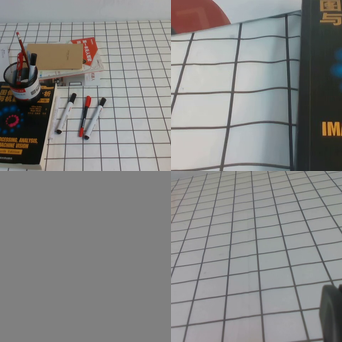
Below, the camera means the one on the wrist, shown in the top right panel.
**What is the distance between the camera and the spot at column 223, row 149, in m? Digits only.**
0.281

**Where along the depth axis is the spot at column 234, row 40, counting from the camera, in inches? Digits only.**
15.2

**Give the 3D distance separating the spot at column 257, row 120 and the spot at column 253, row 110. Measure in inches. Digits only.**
0.5

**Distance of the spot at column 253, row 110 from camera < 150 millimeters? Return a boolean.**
false

